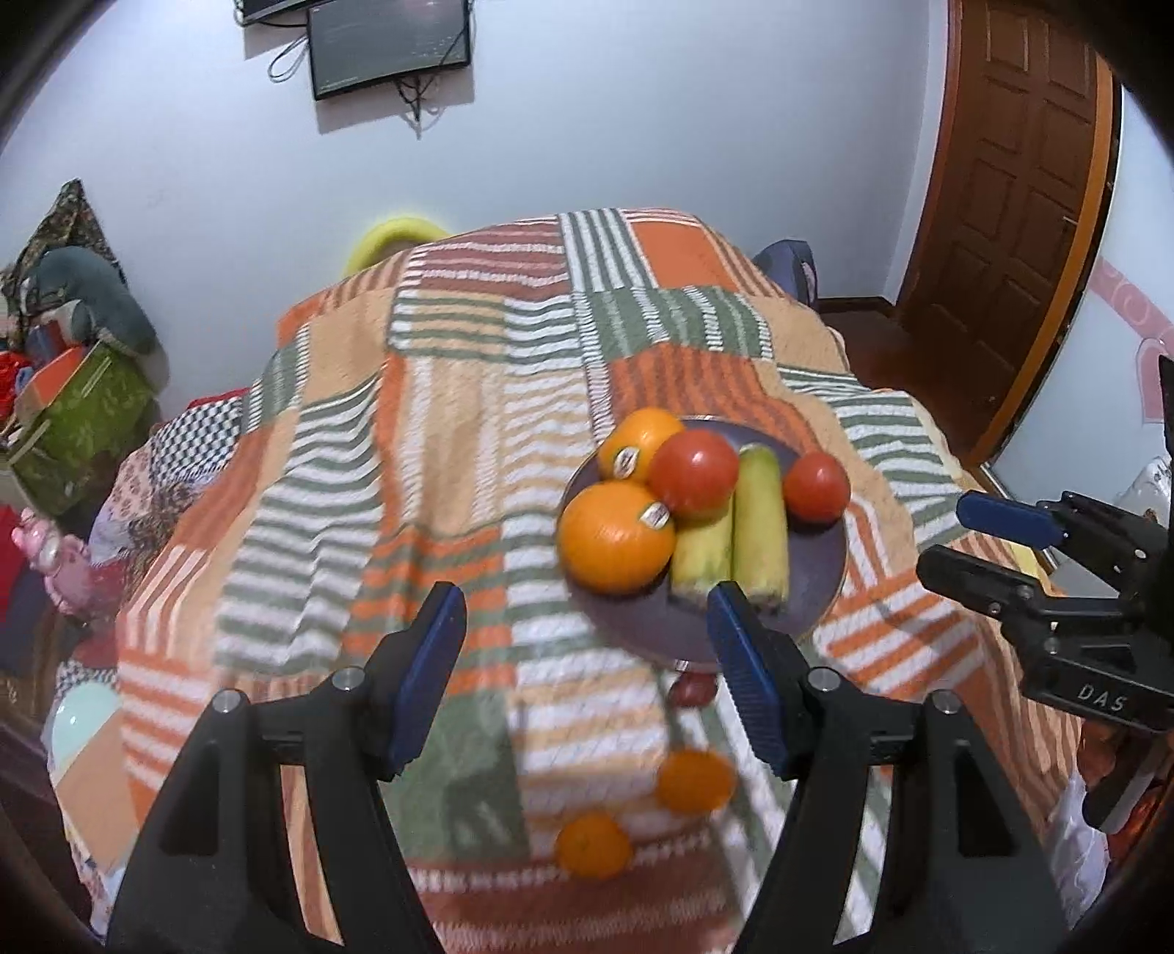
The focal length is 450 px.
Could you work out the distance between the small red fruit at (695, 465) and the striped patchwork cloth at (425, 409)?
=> 23.7 centimetres.
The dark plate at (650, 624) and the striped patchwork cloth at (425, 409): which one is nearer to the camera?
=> The dark plate.
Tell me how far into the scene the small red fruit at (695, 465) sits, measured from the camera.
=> 23.6 centimetres.
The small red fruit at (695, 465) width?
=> 4.9 centimetres.
